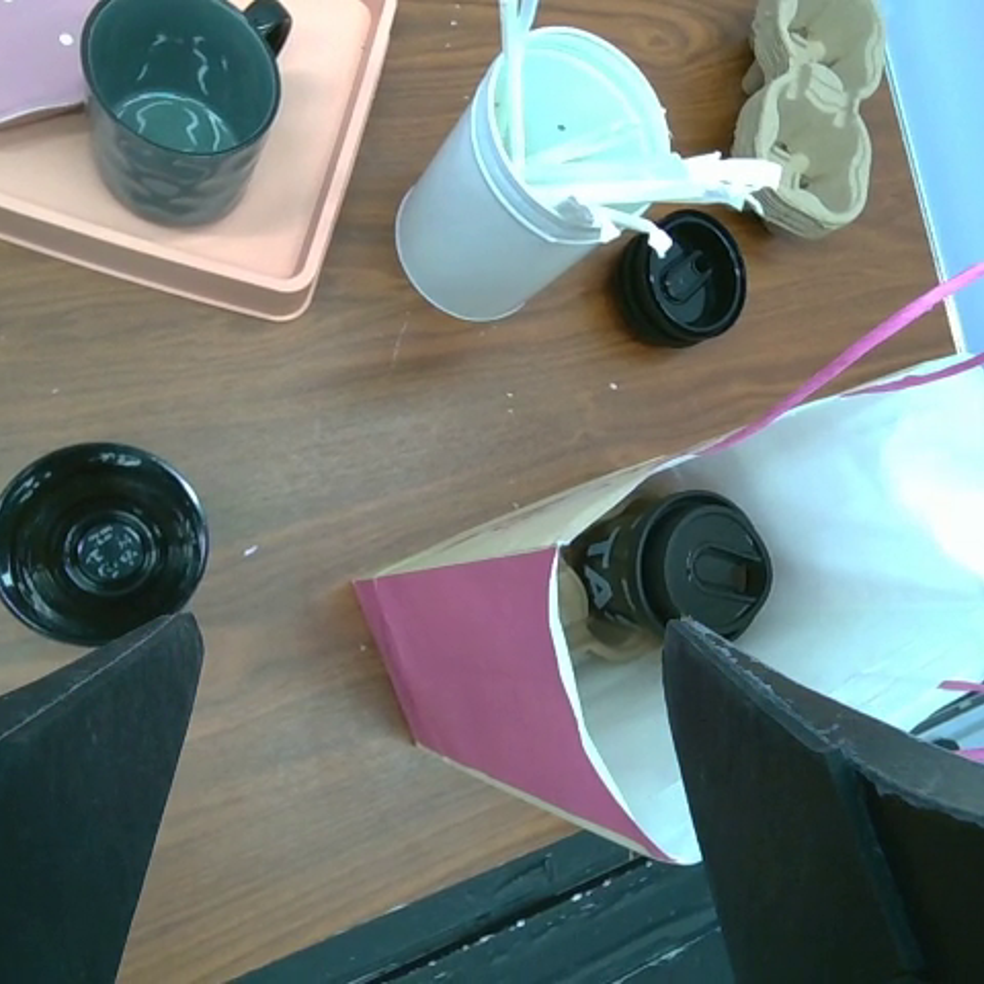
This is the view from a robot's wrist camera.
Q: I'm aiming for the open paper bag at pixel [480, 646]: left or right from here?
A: Right.
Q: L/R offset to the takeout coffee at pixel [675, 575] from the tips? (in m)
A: About 0.117m to the right, I think.
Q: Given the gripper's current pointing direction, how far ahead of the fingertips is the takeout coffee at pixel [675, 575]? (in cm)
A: Approx. 17.1cm.
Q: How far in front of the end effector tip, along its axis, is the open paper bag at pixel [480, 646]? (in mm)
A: Roughly 88mm ahead of the tips.
